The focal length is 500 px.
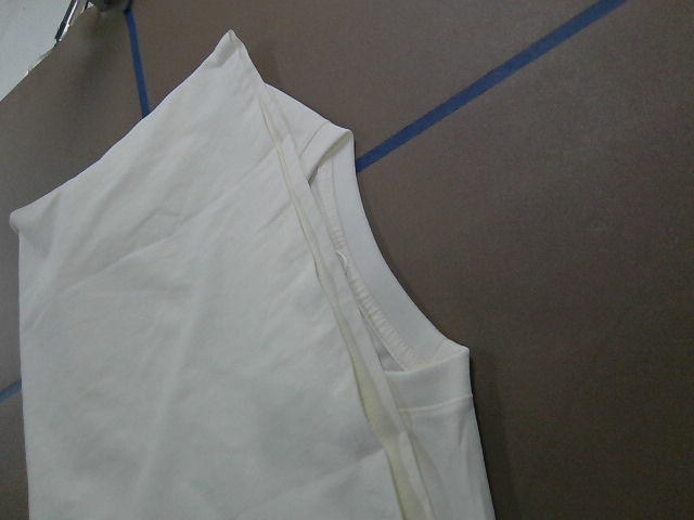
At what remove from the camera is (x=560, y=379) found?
0.764 feet

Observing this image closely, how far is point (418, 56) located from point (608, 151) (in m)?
0.14

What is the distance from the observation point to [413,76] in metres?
0.33

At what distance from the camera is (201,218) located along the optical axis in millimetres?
387

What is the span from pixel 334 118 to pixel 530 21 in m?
0.14

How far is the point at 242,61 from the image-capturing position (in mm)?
419

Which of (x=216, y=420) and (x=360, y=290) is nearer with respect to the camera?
(x=360, y=290)

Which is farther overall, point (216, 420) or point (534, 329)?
point (216, 420)

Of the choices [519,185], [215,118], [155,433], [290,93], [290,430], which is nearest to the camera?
[519,185]

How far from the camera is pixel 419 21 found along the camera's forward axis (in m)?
0.34

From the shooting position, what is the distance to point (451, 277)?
0.27 m

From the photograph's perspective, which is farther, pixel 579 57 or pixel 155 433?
pixel 155 433

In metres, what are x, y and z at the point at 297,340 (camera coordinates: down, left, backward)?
(0.050, 0.031, -0.307)

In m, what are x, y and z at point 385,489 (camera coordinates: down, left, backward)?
(0.117, -0.019, -0.254)

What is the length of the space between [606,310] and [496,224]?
0.07 meters

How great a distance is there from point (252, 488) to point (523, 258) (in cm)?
20.1

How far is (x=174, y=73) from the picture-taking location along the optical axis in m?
0.46

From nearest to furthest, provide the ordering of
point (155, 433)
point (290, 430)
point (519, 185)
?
point (519, 185) → point (290, 430) → point (155, 433)

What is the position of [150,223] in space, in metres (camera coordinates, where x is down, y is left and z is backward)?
(-0.029, 0.163, -0.413)

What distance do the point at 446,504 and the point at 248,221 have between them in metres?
0.22

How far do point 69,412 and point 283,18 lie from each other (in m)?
0.36

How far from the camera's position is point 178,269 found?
1.245ft

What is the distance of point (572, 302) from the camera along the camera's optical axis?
0.24 meters
